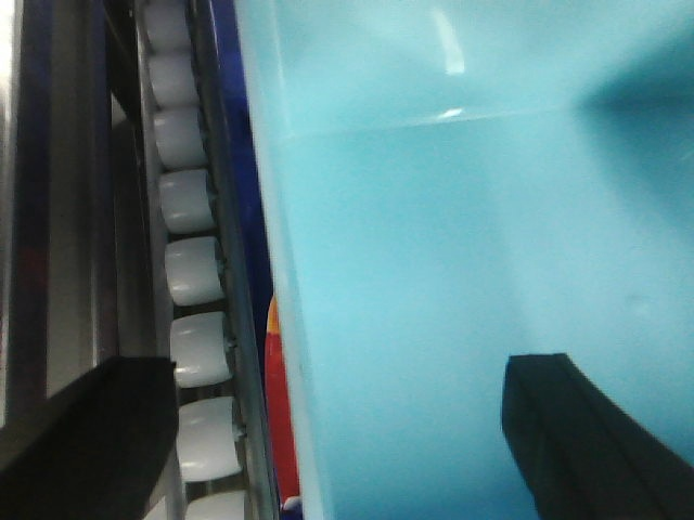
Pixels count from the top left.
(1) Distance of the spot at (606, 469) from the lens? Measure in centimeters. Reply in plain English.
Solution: Depth: 7.8 centimeters.
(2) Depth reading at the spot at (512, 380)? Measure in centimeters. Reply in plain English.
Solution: Roughly 10.5 centimeters from the viewpoint.
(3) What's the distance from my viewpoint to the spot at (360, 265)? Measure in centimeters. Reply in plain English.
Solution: That's 24.4 centimeters.
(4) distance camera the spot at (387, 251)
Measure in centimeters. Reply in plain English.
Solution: 24.2 centimeters, roughly.
